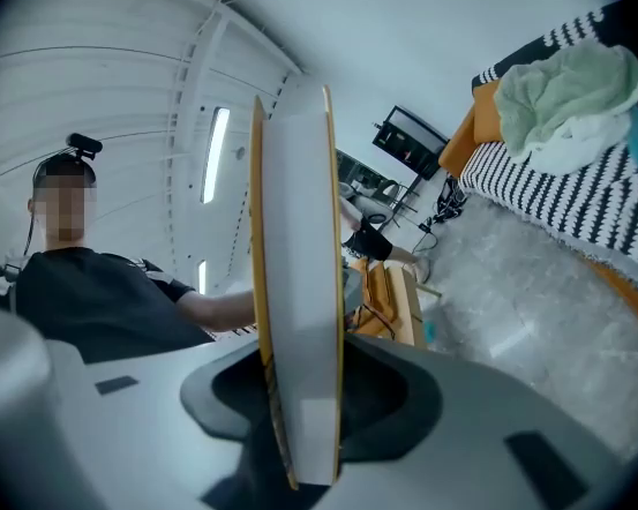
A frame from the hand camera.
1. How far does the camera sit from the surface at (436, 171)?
about 209.7 cm
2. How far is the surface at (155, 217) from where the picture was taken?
about 160.8 cm
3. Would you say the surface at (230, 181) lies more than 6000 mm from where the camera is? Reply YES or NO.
NO
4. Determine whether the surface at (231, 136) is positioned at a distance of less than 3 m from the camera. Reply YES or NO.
YES
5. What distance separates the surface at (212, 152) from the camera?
about 153.8 cm
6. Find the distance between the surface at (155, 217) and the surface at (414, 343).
about 267.8 cm
